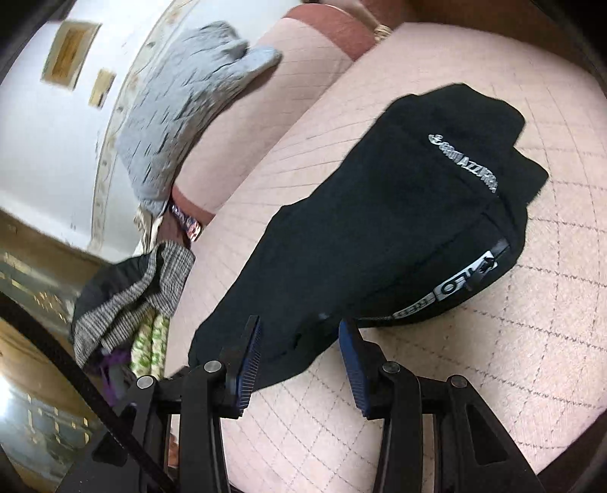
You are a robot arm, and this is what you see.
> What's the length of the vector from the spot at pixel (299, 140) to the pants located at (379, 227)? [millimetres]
326 millimetres
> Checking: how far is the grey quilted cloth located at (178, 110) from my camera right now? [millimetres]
455 millimetres
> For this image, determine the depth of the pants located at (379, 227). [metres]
0.172 metres
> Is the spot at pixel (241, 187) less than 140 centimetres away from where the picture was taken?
Yes
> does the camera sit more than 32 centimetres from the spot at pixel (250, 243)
Yes
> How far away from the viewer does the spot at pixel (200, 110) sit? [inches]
18.7 inches
